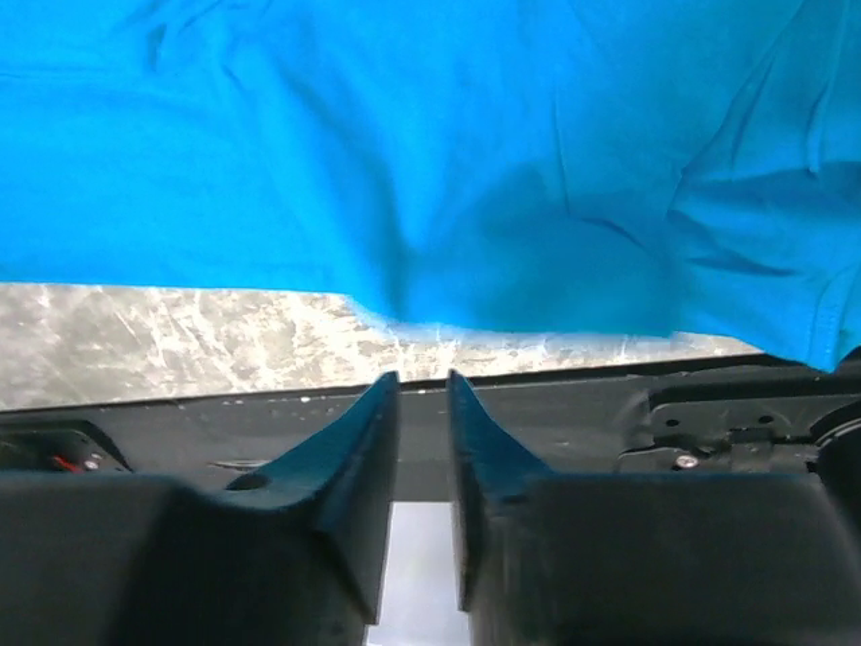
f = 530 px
Straight-line range from the fingertips to the blue cloth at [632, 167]: 0.11 m.
